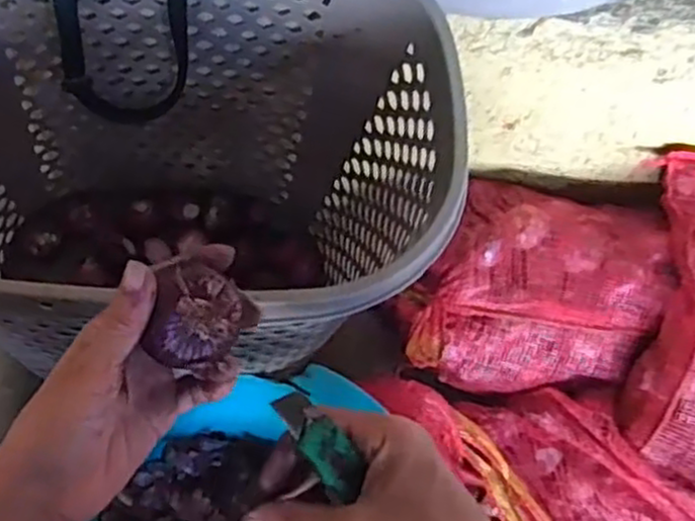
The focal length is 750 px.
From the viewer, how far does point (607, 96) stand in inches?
31.68

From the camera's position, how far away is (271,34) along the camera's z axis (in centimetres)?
69.0

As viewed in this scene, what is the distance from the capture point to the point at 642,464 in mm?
799

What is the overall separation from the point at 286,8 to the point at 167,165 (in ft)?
0.924

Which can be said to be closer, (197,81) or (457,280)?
(197,81)

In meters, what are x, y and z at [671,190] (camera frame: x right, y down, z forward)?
(0.326, -0.071, 0.866)

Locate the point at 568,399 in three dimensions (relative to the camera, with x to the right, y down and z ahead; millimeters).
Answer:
(225, 148, 848)

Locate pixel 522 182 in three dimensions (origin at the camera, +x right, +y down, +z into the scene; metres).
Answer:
(0.194, -0.089, 0.933)

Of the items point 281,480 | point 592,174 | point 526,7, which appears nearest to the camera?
point 281,480

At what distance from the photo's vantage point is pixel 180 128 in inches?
31.86

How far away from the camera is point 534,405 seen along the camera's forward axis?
866 mm

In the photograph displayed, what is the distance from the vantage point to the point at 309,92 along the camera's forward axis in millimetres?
744

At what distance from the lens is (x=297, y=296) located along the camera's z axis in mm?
487

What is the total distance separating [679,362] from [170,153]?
0.565 m

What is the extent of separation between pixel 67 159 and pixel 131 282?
554 millimetres

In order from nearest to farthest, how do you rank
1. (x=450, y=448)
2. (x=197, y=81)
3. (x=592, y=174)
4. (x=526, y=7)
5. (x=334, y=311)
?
(x=334, y=311)
(x=526, y=7)
(x=197, y=81)
(x=450, y=448)
(x=592, y=174)

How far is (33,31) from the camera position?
2.166ft

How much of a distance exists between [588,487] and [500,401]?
0.122 m

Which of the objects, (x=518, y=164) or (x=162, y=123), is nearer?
(x=162, y=123)

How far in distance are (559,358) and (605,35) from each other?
1.072ft

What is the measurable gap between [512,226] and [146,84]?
41.4cm

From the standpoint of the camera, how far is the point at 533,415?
850 mm

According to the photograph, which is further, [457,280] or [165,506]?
[457,280]
